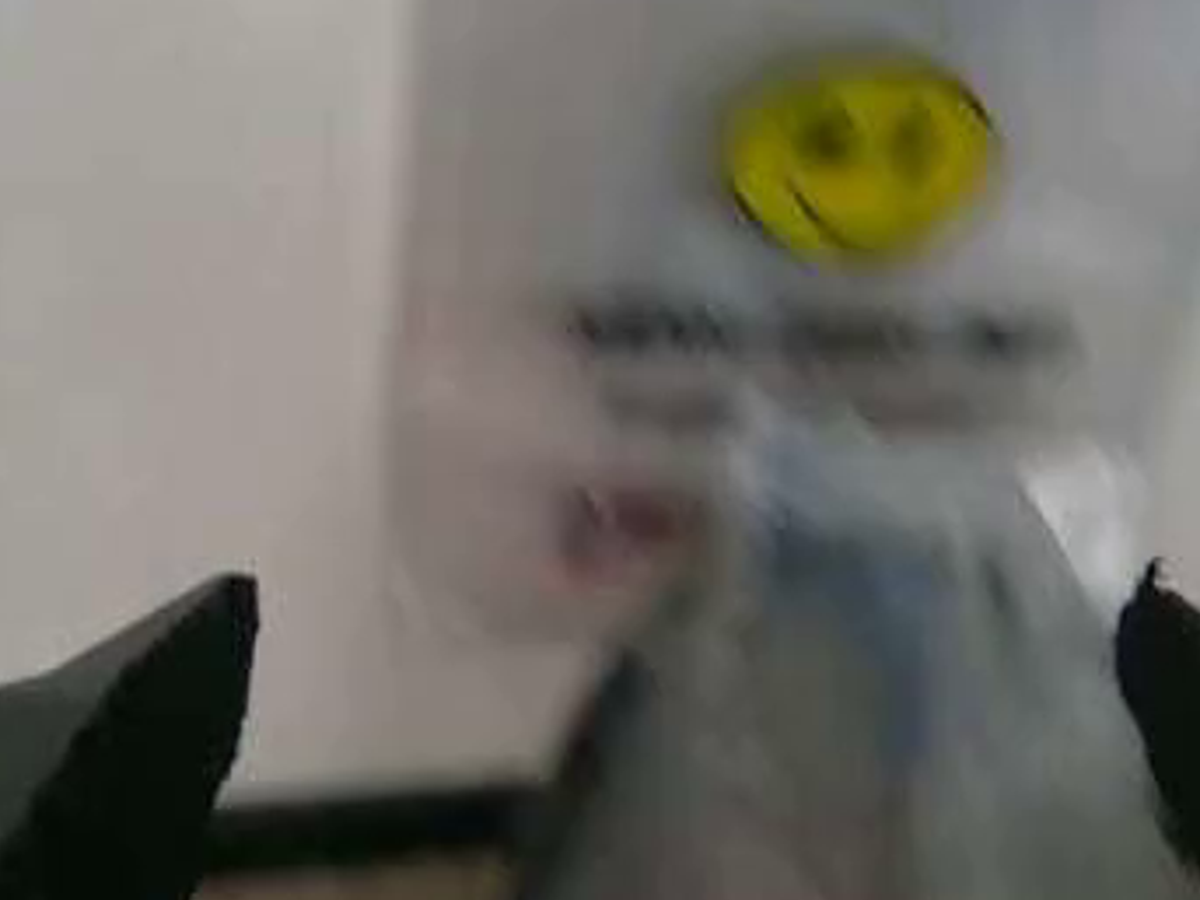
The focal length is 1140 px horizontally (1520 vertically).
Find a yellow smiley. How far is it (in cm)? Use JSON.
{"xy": [855, 155], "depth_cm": 42.9}
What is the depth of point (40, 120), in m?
0.385
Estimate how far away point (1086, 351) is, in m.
0.494
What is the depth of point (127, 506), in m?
0.482
